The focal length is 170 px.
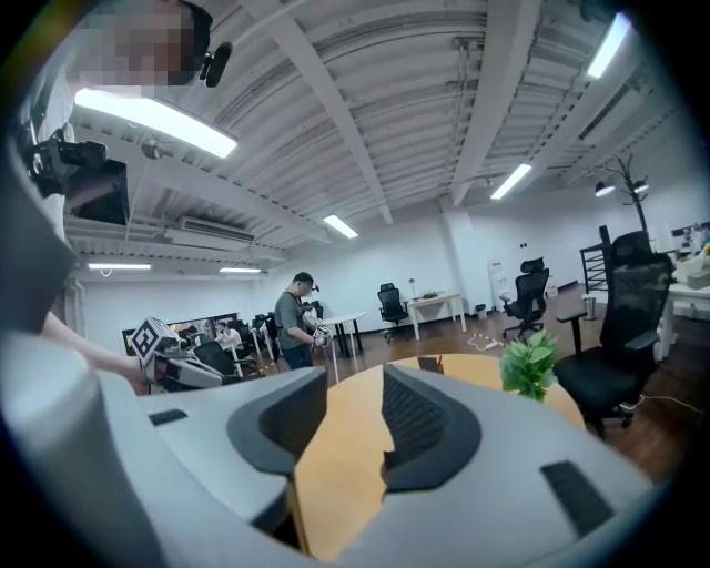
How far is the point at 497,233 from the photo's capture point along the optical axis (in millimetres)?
3265

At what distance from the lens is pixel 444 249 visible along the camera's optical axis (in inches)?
144.94

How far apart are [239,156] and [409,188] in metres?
2.969

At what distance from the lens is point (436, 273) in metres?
3.740

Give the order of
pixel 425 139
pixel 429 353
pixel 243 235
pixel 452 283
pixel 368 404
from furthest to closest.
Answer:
pixel 452 283 → pixel 243 235 → pixel 429 353 → pixel 425 139 → pixel 368 404

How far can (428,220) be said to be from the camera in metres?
3.770

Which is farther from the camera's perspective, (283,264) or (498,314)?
(283,264)

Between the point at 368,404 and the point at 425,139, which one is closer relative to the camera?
the point at 368,404

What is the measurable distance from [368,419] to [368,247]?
395.5 cm

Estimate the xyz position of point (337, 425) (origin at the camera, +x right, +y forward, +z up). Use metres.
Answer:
(-0.061, 0.514, -0.540)

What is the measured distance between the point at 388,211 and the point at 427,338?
2.695 metres

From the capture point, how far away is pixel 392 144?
1.844 metres

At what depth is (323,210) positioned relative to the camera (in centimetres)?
319.5

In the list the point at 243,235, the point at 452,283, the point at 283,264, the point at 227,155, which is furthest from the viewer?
the point at 283,264

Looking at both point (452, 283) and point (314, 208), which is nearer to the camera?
point (314, 208)

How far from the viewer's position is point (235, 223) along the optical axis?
2.740 m

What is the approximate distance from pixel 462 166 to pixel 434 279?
8.013 ft

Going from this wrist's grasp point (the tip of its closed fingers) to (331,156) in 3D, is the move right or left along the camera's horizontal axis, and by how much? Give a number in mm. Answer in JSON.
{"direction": "left", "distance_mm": 291}

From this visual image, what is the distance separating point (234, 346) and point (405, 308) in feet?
12.346

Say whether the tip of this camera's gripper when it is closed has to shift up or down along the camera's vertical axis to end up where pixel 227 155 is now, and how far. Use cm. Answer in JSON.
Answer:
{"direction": "up", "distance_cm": 146.0}

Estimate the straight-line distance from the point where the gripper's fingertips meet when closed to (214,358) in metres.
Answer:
2.279

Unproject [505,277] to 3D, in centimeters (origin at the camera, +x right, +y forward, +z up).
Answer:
(336.9, 296.7, 9.8)

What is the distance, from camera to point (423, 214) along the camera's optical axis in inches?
149.55

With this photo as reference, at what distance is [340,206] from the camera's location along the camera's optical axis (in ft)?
10.558

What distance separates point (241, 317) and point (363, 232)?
4.765m

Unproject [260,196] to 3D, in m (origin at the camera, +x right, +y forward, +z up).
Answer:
(-1.449, 2.219, 1.321)

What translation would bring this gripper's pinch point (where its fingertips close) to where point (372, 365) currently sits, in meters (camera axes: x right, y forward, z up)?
(0.297, 2.382, -1.274)
